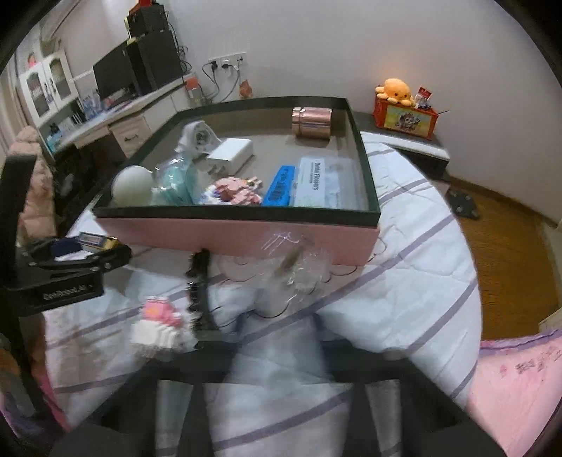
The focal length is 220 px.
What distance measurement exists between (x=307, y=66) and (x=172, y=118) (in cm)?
102.5

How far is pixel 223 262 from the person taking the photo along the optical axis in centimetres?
18.1

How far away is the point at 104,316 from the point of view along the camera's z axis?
0.155 meters

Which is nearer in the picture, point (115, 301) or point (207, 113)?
point (115, 301)

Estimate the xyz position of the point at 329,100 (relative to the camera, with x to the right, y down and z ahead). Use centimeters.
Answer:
(7.5, -20.0, 25.6)

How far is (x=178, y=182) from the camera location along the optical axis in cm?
18.4

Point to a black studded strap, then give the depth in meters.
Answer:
[197, 281], 0.164 meters

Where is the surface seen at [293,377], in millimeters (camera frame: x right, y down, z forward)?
(11, 89, 121)

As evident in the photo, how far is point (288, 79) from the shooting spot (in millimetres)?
983

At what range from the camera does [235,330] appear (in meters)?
0.144

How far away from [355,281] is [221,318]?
0.345 feet

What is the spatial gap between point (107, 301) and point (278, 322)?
0.576ft

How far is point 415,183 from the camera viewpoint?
8.37 inches

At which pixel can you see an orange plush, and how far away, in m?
(395, 90), 0.725 m

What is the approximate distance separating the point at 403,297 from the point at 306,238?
90mm

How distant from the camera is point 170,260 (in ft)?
0.619

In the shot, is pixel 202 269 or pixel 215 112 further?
pixel 215 112

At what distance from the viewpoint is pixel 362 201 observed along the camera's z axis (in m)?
0.153

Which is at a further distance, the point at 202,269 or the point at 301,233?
the point at 202,269

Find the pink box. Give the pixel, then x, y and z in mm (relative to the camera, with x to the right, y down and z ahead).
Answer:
[246,232], at (-22, -6, 154)
